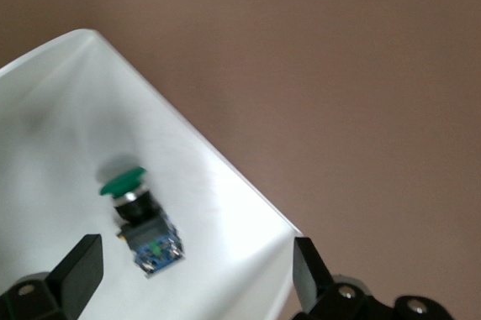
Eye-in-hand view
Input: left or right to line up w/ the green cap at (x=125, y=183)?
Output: left
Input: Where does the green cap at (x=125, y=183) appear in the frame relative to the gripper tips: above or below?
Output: above
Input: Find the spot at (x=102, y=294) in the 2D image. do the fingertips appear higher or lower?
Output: higher
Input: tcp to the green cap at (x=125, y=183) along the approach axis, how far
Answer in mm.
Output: 118
